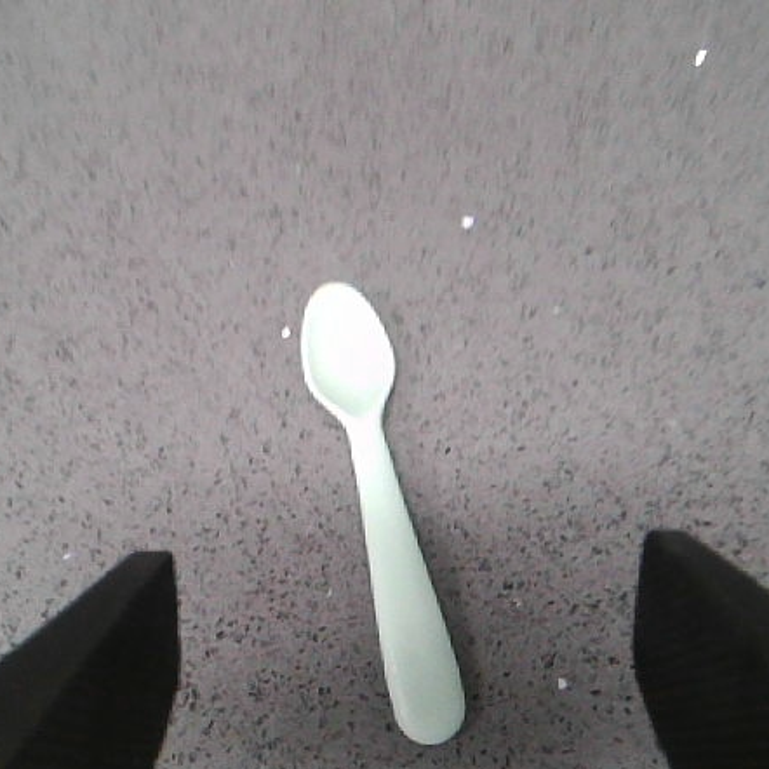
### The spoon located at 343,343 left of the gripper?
Yes

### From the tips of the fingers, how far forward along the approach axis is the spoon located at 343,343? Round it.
Approximately 20 centimetres.

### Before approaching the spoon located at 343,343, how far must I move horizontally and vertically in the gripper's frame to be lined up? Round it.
Left by 2 centimetres; down by 3 centimetres.

